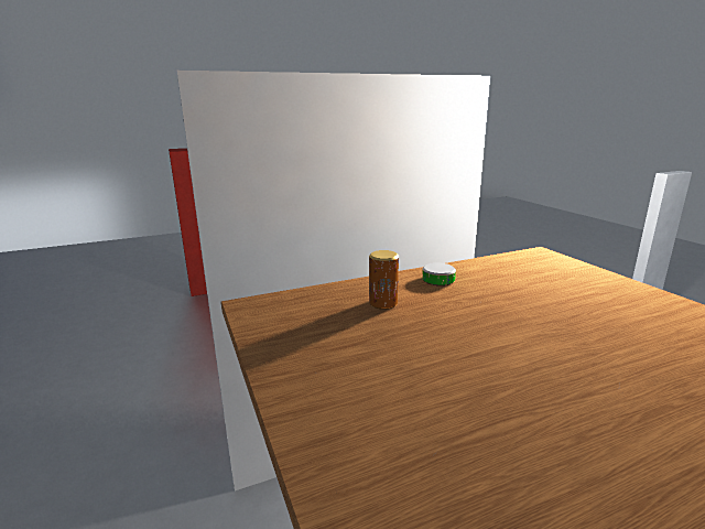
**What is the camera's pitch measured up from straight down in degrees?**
70

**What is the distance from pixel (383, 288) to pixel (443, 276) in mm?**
208

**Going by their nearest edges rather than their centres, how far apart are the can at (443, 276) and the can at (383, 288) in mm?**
134

